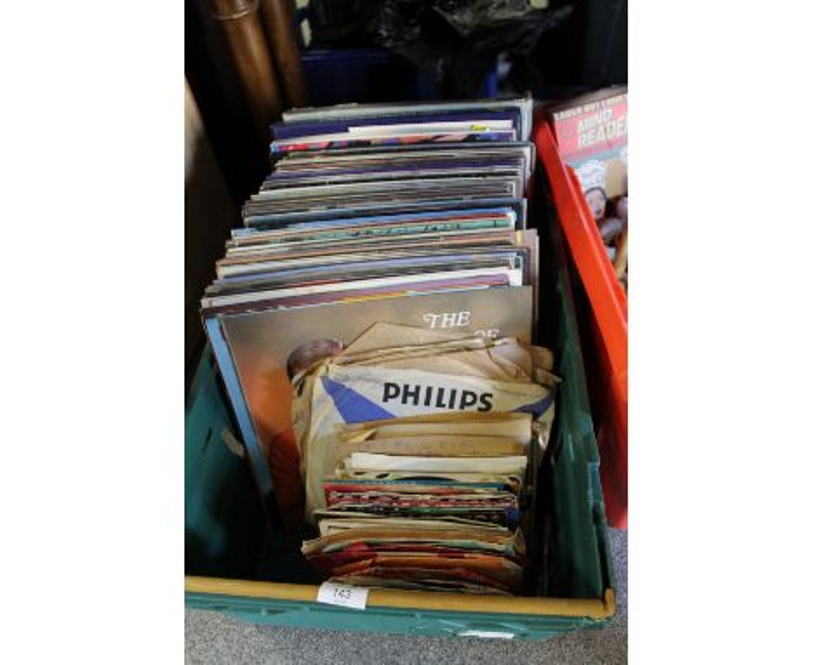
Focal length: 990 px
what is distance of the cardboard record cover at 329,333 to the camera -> 36.7 inches
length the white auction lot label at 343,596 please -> 1.5 inches
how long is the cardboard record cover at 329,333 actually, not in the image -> 11.6 inches
